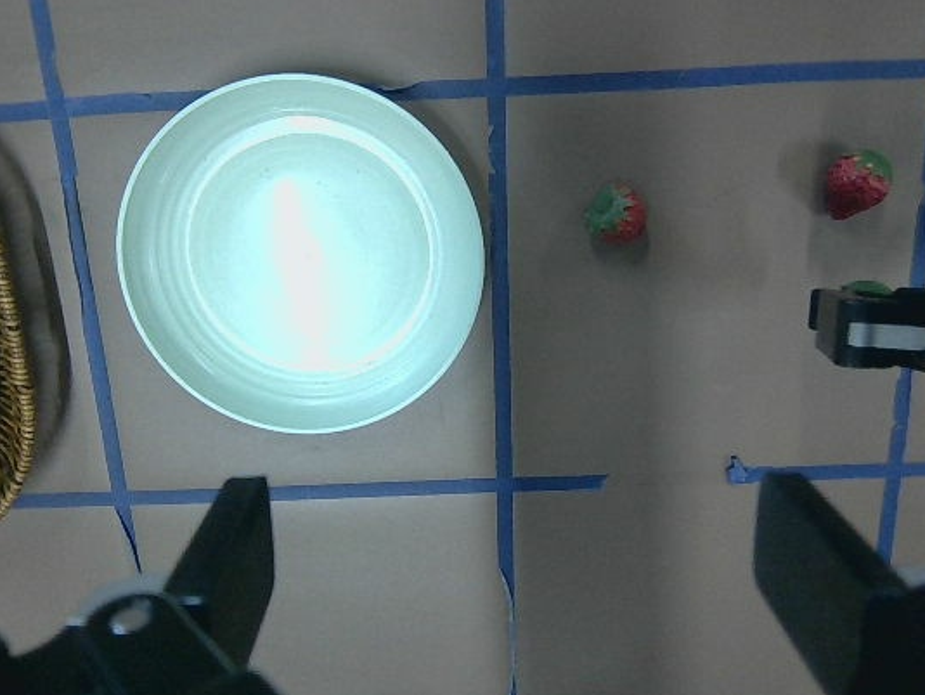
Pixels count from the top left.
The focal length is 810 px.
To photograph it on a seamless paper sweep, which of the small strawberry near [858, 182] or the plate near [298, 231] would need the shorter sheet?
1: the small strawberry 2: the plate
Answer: 1
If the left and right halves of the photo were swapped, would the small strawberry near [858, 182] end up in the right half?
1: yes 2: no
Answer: 2
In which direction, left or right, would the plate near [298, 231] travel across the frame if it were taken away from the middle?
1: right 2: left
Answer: 2
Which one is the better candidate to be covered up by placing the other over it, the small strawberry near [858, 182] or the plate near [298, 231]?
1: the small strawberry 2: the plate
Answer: 1
